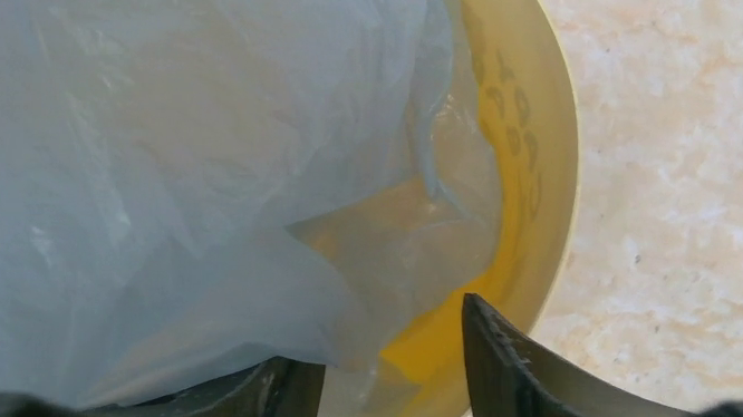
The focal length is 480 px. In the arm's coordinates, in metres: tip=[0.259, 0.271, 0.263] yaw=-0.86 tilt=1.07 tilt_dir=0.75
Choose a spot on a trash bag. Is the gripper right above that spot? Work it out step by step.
Trash bag: at (157, 167)
Spot straight below the gripper: (421, 324)
Offset right in the picture ≈ -0.061 m
Offset up in the picture ≈ 0.034 m
Picture right, in the arm's axes = (cos(yaw), sin(yaw)) = (cos(-0.86), sin(-0.86)) = (0.652, -0.758)
Picture up, in the arm's axes = (-sin(yaw), cos(yaw)) = (0.758, 0.652)
Move = offset right · picture right + offset up · picture up = -0.061 · (0.652, -0.758) + 0.034 · (0.758, 0.652) = (-0.014, 0.068) m
Goal = tip + move = (0.259, 0.271) + (-0.014, 0.068) = (0.245, 0.339) m
Length of the move = √((-0.014)² + 0.068²) = 0.069 m
Lined up (within 0.02 m)? 0.069 ≥ 0.02, so no
